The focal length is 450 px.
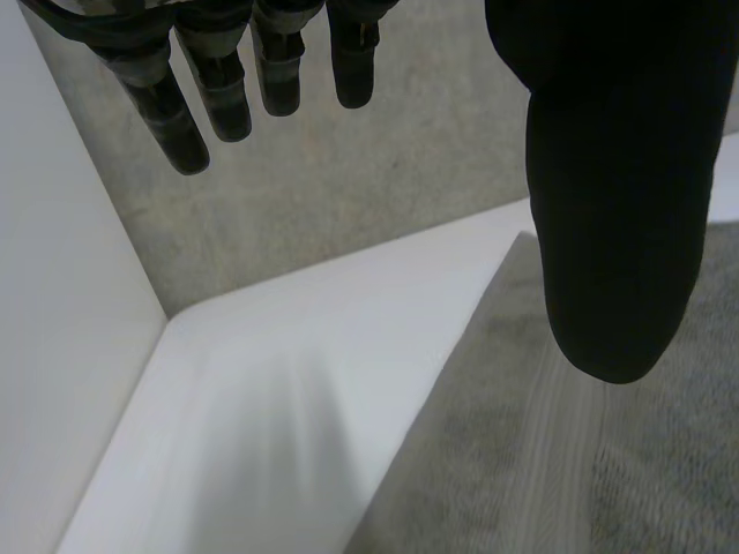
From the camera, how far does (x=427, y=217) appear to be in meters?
0.651

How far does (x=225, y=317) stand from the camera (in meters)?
0.543

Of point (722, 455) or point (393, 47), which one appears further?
point (393, 47)

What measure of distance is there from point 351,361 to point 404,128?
1.168 feet

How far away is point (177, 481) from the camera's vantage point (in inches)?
11.90

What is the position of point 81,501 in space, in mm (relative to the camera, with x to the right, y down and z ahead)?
(-200, 153, 310)

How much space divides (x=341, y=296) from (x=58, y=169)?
0.310 meters

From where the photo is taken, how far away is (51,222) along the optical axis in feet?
1.309

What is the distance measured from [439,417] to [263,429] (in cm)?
12.9

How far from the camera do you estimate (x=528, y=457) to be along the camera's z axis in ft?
0.783

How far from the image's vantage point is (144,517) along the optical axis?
28.1 cm

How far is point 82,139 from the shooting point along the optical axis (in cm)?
52.8

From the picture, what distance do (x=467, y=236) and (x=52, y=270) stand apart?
45.4cm

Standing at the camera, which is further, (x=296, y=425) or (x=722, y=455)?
(x=296, y=425)

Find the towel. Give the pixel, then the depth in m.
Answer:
(577, 462), 0.226 m

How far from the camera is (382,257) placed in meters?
0.599

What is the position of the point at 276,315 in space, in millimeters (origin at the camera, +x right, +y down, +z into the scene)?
(-105, 39, 507)

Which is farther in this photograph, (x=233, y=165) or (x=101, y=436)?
(x=233, y=165)
